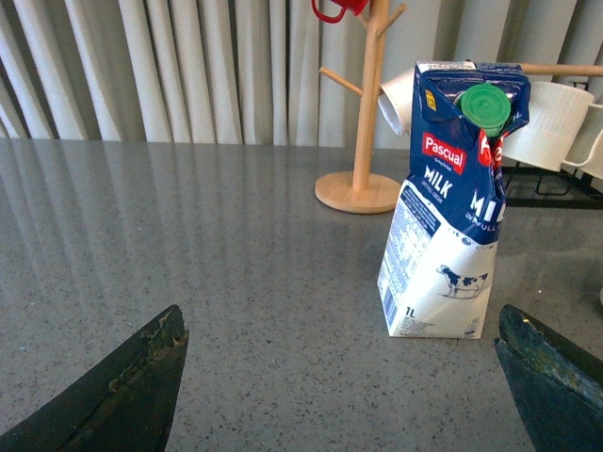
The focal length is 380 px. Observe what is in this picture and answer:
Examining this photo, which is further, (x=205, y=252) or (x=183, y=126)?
(x=183, y=126)

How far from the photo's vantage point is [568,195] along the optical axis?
556 millimetres

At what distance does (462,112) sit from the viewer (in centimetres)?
22.0

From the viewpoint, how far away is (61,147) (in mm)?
687

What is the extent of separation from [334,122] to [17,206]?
52.3cm

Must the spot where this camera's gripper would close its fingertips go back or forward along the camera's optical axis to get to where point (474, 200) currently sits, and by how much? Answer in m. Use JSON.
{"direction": "forward", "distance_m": 0.122}

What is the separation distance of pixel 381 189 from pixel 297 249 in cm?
18.7

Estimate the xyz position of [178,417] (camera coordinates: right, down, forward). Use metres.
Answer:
(-0.078, 0.117, 0.236)

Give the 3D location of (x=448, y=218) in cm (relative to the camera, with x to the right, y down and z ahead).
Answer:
(9.6, -0.9, 24.6)

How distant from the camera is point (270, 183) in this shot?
58.0 cm

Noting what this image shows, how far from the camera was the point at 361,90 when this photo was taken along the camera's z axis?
463mm

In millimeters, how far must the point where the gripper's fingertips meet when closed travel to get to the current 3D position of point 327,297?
248

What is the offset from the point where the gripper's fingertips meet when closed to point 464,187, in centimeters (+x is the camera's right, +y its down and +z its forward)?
(9.2, -4.9, 13.1)

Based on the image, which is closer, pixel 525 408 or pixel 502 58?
pixel 525 408

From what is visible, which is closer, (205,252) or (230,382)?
(230,382)

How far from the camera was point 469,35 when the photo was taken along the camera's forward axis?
25.16 inches

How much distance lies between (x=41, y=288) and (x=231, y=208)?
228mm

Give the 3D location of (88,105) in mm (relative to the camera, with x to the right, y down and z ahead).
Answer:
(-421, -248, 733)

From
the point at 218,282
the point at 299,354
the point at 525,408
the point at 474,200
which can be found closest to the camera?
the point at 525,408

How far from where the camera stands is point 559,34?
62.2cm

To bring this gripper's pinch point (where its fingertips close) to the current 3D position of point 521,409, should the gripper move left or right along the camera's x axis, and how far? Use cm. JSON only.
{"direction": "right", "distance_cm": 4.4}

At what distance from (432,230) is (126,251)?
0.310 meters

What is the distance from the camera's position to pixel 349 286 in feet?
1.180

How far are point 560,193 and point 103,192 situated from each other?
664 millimetres

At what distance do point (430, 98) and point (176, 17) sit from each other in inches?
21.75

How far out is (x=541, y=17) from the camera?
2.021ft

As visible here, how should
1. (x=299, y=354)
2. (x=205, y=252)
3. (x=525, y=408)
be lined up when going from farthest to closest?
(x=205, y=252)
(x=299, y=354)
(x=525, y=408)
